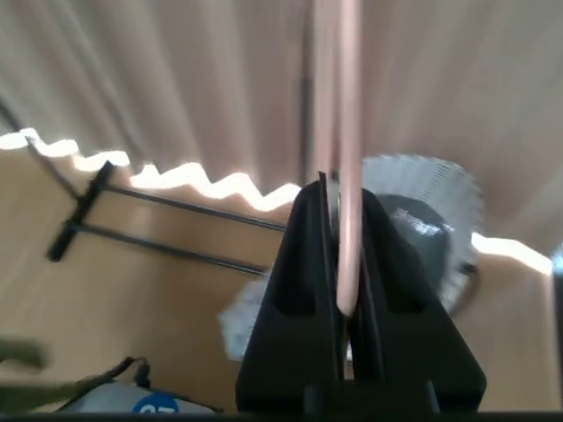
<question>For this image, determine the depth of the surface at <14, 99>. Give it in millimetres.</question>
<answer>1211 millimetres</answer>
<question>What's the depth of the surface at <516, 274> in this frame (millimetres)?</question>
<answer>1179 millimetres</answer>
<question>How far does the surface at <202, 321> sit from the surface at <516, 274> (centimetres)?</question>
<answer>99.8 centimetres</answer>
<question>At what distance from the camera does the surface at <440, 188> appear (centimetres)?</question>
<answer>88.2 centimetres</answer>
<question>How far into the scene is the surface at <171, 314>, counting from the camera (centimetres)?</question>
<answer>114.0 centimetres</answer>
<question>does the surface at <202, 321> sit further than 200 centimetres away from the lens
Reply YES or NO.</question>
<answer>NO</answer>
